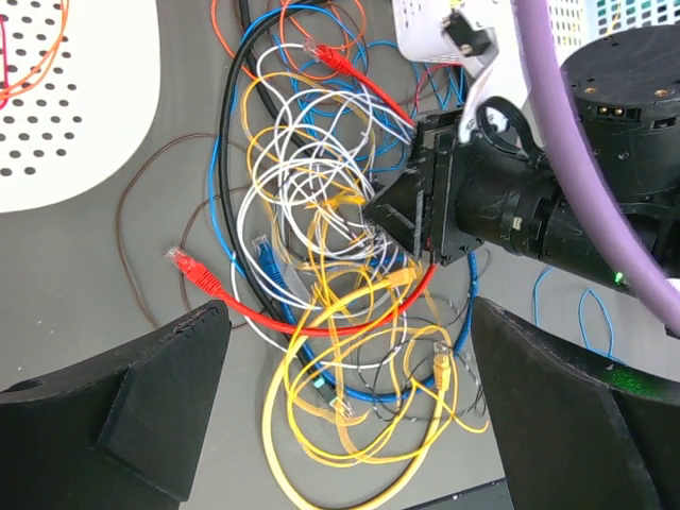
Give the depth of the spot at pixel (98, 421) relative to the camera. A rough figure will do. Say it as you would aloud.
seven centimetres
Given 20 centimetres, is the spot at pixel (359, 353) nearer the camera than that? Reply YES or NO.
NO
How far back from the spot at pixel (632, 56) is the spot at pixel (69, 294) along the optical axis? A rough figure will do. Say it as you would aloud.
ten centimetres
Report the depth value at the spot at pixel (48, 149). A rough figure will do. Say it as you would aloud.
twenty-six centimetres
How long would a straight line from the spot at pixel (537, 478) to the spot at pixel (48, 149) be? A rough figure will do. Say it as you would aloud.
thirty-one centimetres
